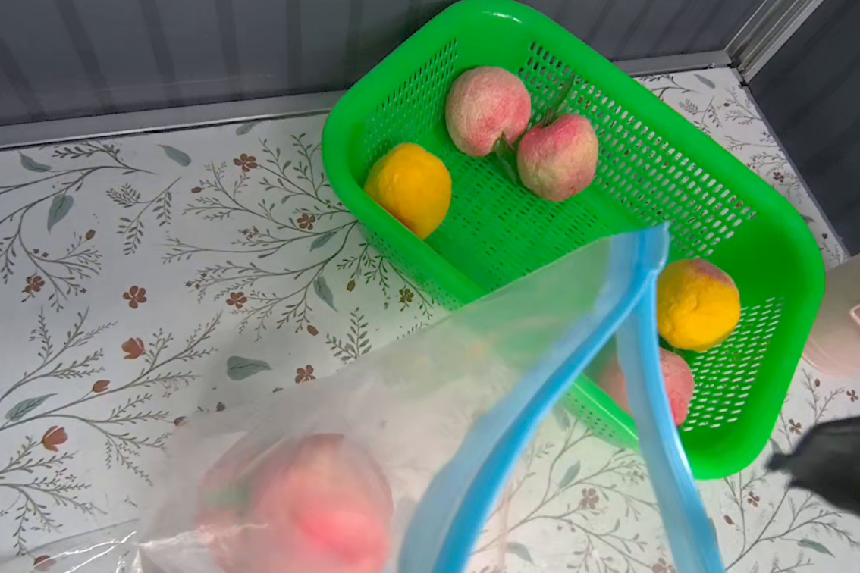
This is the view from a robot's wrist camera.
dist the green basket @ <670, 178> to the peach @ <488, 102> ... 0.18 metres
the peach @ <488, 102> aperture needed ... 0.07 metres
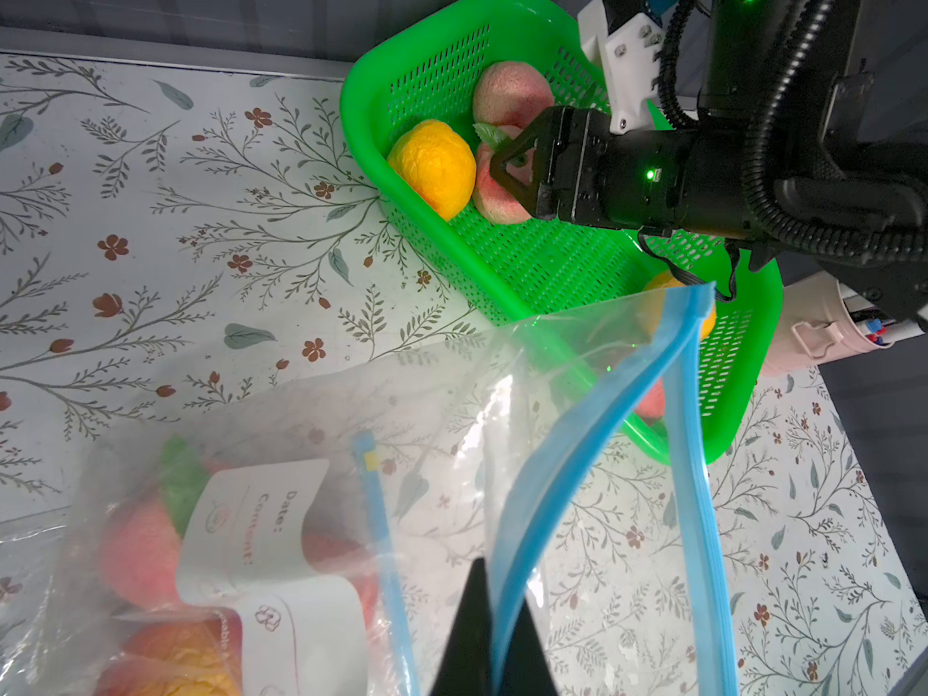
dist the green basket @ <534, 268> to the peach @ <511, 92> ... 0.14 metres
